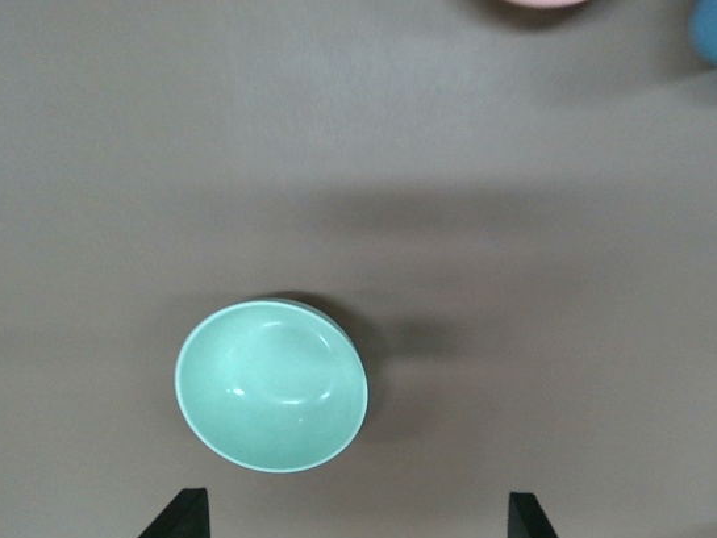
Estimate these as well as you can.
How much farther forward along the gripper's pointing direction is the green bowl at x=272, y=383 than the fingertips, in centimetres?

24.2 cm

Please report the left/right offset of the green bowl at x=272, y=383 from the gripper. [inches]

3.4 in to the left

